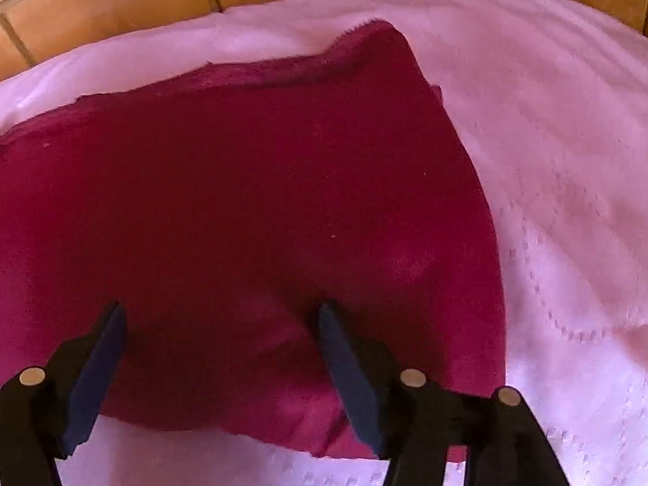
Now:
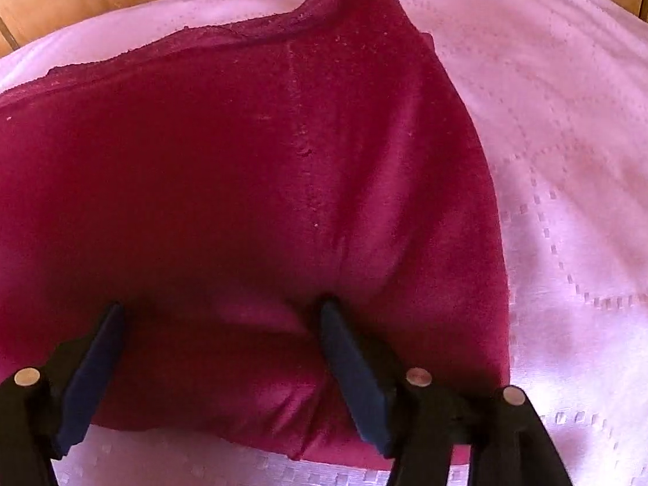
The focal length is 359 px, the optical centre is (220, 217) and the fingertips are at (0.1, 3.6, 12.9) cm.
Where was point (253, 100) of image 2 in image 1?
[276, 138]
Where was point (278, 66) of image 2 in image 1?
[301, 108]
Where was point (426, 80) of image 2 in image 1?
[435, 132]
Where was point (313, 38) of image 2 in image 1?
[335, 84]
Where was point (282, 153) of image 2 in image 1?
[300, 189]
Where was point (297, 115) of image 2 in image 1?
[316, 155]
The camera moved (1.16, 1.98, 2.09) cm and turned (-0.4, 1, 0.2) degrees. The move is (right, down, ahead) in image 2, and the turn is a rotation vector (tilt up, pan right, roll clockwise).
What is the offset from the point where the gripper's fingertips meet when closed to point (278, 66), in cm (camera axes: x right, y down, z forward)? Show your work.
In image 1: (301, 108)
Lens distortion: too large to triangulate
Depth ≈ 15.9 cm
Right of the camera ≈ 2.8 cm
Down from the camera ≈ -7.2 cm
From the fingertips = (right, down, depth) - fingertips = (2.8, -7.2, 15.9) - (0.1, 3.6, 12.9) = (2.7, -10.8, 3.0) cm
Between the fingers? no
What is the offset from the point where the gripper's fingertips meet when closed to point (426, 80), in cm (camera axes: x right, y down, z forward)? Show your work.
In image 1: (435, 132)
Lens distortion: too large to triangulate
Depth ≈ 12.6 cm
Right of the camera ≈ 8.8 cm
Down from the camera ≈ -5.8 cm
From the fingertips = (right, down, depth) - fingertips = (8.8, -5.8, 12.6) - (0.1, 3.6, 12.9) = (8.7, -9.4, -0.3) cm
Between the fingers? no
